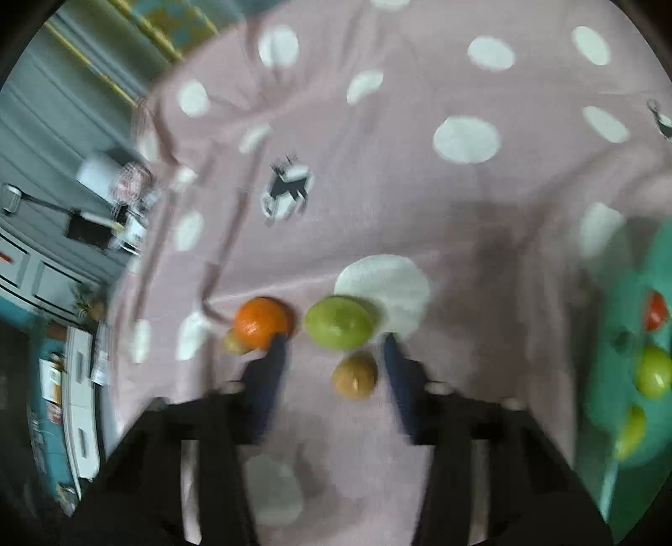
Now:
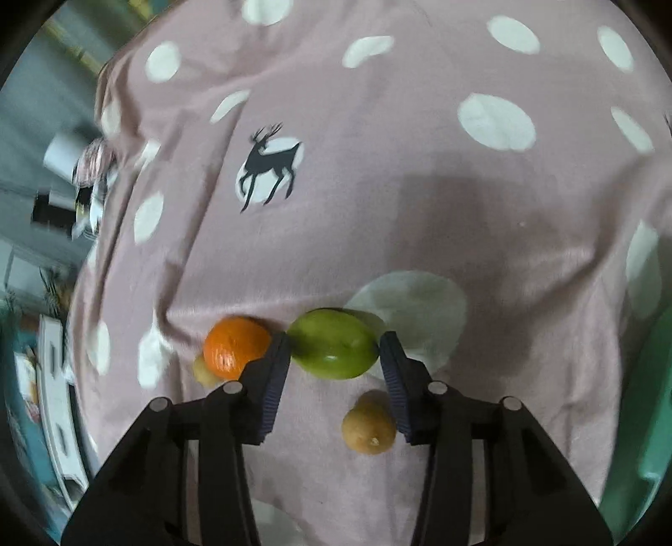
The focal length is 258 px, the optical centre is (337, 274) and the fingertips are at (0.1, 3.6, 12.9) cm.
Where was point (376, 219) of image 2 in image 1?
[366, 228]
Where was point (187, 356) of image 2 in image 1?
[220, 332]
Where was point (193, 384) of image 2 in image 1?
[223, 354]
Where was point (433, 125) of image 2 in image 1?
[412, 149]
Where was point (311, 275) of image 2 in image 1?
[318, 269]
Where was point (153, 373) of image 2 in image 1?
[189, 349]
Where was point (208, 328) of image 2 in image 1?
[238, 307]
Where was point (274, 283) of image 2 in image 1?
[290, 275]
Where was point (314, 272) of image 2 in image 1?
[320, 267]
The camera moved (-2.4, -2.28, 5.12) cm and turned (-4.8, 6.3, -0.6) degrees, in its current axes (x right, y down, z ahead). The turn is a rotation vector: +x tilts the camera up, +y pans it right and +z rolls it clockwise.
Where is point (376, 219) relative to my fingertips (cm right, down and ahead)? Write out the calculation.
Same point in image 1: (366, 228)
Lens distortion: small
Without the rotation = (366, 228) rotated by (4.8, -6.3, 0.6) degrees = (338, 206)
Parallax in x = 338 - 376 = -38 px
Pixels from centre = 338 - 337 = 1 px
Depth = (focal length · move right - pixels from centre · move ahead) / parallax = (258 · (-2.4) - 1 · 5.12) / (-38) = (-619.2 - 5.12) / (-38) = -624.32 / (-38) = 16.4 cm
Right of the camera ≈ 2.6 cm
Down from the camera ≈ -3.6 cm
From the fingertips = (right, down, depth) - fingertips = (2.6, -3.6, 16.4) - (0.1, 3.6, 12.9) = (2.5, -7.2, 3.5) cm
Would the fingertips close on that exact spot? no
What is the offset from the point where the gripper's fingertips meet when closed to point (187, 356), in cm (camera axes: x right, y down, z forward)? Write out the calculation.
Same point in image 1: (220, 332)
Lens distortion: too large to triangulate
Depth by eye ≈ 15.7 cm
Right of the camera ≈ -10.8 cm
Down from the camera ≈ 5.9 cm
From the fingertips = (right, down, depth) - fingertips = (-10.8, 5.9, 15.7) - (0.1, 3.6, 12.9) = (-10.9, 2.3, 2.8) cm
Would the fingertips close on that exact spot? no
